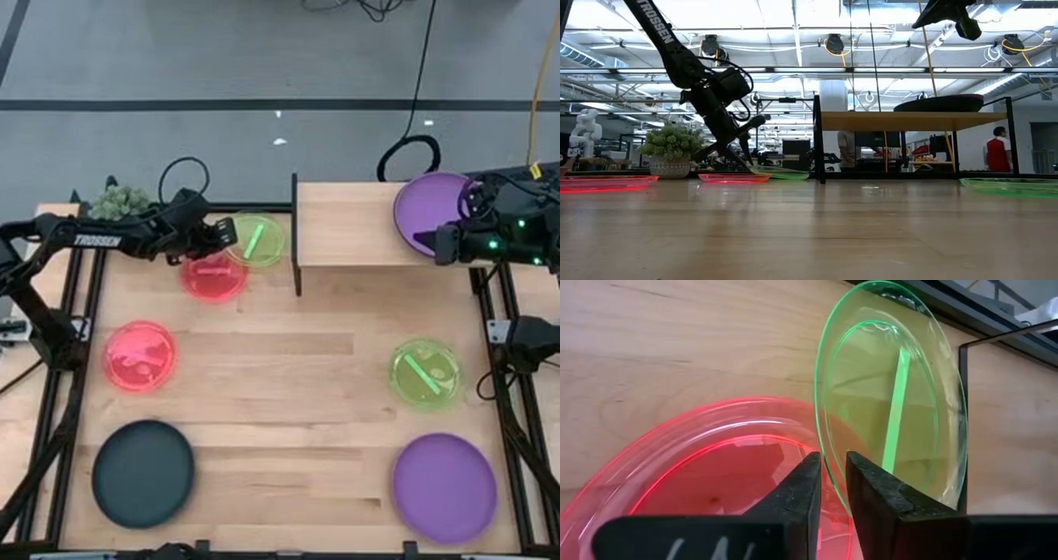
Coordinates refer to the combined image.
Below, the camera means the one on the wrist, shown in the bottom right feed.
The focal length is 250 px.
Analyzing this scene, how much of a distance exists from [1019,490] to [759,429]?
32.5 cm

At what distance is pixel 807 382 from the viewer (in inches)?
5.36

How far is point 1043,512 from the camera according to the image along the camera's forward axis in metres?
0.331

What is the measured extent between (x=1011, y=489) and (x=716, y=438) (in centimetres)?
32.2

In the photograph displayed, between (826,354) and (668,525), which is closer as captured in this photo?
(668,525)

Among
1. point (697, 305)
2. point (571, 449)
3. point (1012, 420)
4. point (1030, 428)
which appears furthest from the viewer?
point (1030, 428)

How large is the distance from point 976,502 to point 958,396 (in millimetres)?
103

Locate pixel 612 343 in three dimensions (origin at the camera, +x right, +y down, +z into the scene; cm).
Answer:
(-7.3, -2.9, 9.1)

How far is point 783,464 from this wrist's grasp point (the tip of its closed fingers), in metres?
0.030

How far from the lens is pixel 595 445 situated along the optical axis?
0.088 metres

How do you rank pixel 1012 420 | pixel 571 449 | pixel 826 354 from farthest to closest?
pixel 1012 420 > pixel 826 354 > pixel 571 449

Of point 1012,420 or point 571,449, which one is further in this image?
point 1012,420

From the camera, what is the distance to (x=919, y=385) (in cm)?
18.8

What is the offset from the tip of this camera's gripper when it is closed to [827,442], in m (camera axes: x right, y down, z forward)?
(-0.001, -0.008, 0.032)

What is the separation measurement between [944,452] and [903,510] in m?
0.171

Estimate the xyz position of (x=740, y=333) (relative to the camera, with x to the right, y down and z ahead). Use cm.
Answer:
(-3.3, -4.1, 11.7)

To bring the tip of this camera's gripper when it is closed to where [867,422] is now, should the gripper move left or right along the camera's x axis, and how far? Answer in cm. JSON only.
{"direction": "right", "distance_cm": 2.6}

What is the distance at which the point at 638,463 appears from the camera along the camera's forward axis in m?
0.095

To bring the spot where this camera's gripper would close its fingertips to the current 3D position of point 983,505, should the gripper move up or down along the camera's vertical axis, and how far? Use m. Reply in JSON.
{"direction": "down", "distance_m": 0.061}

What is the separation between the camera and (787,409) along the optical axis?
5.07 inches

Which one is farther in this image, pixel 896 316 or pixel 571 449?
pixel 896 316

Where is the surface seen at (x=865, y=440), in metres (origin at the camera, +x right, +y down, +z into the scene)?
(0.034, 0.011, 0.159)

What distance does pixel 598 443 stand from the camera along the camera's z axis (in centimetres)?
8.9

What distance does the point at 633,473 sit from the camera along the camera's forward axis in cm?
9.4

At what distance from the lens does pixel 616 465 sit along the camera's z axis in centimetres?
9.1
